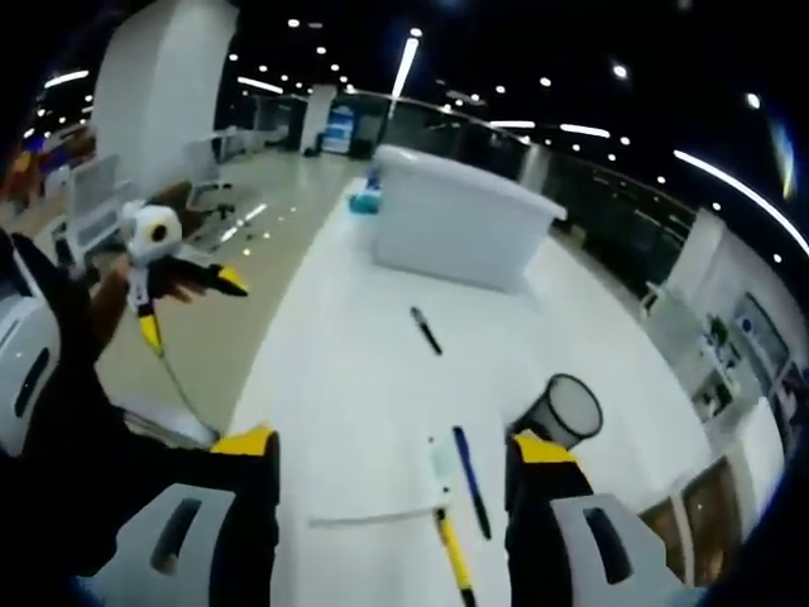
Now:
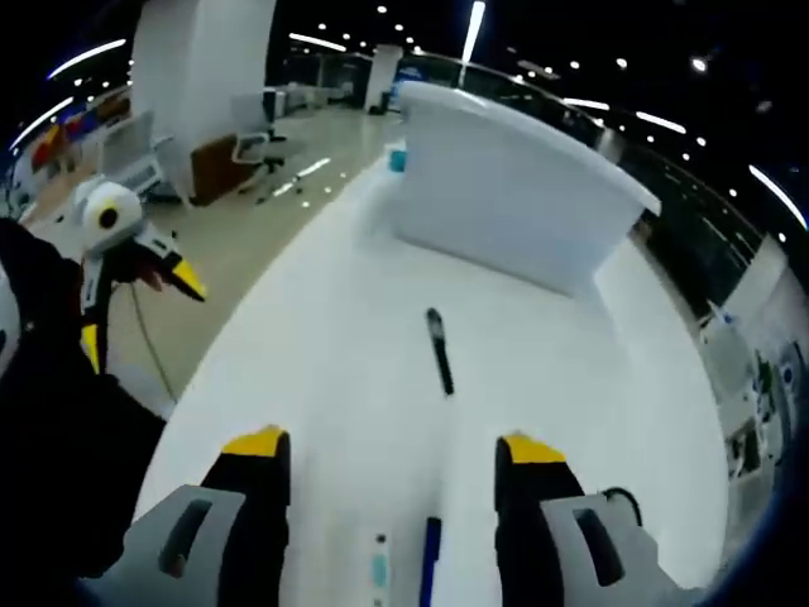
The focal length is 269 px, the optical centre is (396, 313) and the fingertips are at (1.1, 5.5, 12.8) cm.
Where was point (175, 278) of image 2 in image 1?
[220, 282]
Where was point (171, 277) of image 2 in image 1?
[216, 281]
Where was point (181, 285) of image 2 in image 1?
[226, 287]
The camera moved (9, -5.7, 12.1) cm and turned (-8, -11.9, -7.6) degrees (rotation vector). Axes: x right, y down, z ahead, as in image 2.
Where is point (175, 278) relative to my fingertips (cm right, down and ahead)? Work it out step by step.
Same point in image 1: (220, 282)
Lens distortion: too large to triangulate
Estimated depth ≈ 19.4 cm
Right of the camera ≈ -21.6 cm
Down from the camera ≈ -3.3 cm
From the fingertips = (right, down, depth) - fingertips = (-21.6, -3.3, 19.4) - (1.1, 5.5, 12.8) = (-22.7, -8.8, 6.6) cm
Between the fingers? no
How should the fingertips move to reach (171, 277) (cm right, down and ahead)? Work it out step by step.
Same point in image 1: (216, 281)
Lens distortion: too large to triangulate
Estimated depth ≈ 19.4 cm
Right of the camera ≈ -22.2 cm
Down from the camera ≈ -3.5 cm
From the fingertips = (right, down, depth) - fingertips = (-22.2, -3.5, 19.4) - (1.1, 5.5, 12.8) = (-23.3, -9.0, 6.6) cm
Between the fingers? no
